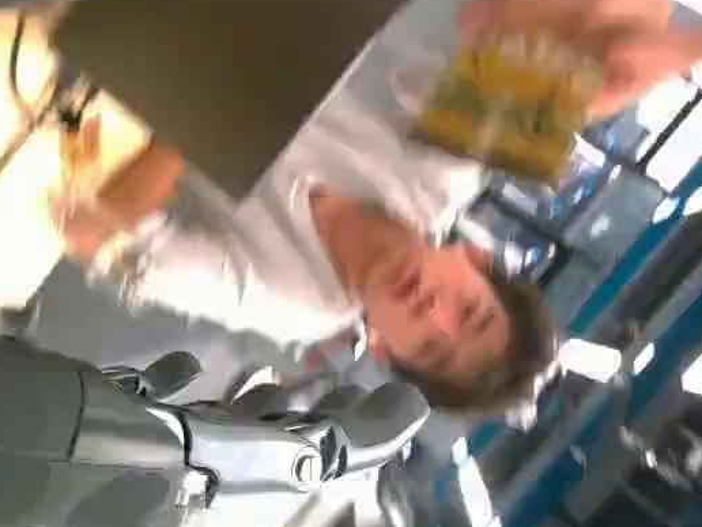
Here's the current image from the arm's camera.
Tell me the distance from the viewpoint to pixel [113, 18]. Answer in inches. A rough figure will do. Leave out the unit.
16

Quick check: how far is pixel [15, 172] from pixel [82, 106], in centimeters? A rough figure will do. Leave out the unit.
9

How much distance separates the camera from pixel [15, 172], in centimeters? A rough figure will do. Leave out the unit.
52

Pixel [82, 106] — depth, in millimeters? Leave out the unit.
517

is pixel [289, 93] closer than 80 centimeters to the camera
Yep.

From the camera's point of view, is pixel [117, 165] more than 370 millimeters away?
Yep.

